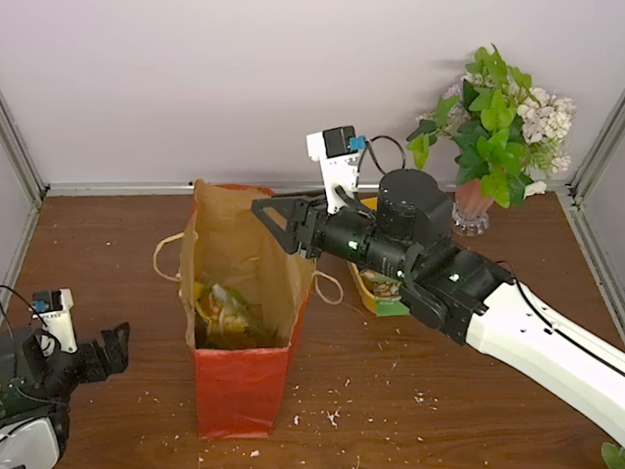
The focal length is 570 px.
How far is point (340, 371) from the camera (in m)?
0.967
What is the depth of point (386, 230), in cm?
56.4
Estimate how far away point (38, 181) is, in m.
1.255
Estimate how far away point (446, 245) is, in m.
0.578
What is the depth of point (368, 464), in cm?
86.6
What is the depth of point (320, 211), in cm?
60.4
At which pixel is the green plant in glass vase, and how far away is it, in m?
(495, 119), 0.888 m
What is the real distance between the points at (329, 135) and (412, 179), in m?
0.109
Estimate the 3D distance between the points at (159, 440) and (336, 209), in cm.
50.1
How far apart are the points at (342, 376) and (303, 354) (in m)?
0.079
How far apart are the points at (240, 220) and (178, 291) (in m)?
0.229
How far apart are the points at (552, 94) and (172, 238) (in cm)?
68.1
